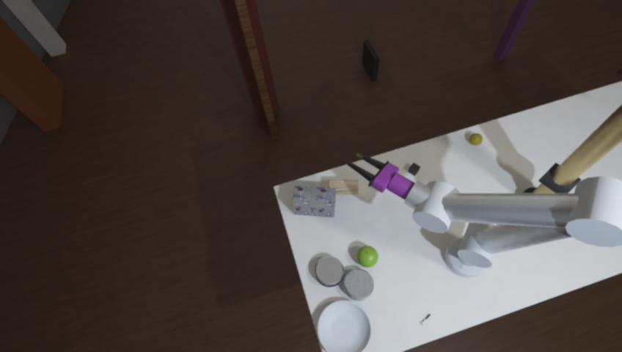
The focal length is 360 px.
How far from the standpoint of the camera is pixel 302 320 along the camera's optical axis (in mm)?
1898

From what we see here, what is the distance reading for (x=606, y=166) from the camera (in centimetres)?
118.2

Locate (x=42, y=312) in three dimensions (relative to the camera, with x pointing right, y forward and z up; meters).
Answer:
(-1.506, 2.015, -0.764)

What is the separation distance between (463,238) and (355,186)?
36.1 cm

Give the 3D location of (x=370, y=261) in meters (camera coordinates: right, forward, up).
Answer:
(0.171, 1.026, -0.244)

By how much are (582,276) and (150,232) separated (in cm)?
213.0

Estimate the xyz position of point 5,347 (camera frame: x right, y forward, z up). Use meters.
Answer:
(-1.647, 1.934, -0.923)

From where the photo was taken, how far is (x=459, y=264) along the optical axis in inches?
40.21

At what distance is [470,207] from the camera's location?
2.537 ft

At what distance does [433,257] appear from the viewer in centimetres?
107.1

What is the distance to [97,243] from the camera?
2.203 meters

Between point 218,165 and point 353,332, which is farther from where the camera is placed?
point 218,165

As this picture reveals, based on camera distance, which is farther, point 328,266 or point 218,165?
point 218,165

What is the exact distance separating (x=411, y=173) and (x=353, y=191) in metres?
0.213

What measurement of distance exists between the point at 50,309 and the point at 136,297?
0.492m

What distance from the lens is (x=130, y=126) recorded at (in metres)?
2.656

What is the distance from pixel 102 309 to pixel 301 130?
1.613m

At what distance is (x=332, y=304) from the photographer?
0.994 metres

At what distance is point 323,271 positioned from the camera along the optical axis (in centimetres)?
103.7

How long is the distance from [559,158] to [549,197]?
66.4 cm

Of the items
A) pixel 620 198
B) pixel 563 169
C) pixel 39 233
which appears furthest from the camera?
pixel 39 233

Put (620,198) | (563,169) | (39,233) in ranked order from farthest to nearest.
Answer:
(39,233) > (563,169) > (620,198)

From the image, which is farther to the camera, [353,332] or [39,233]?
[39,233]
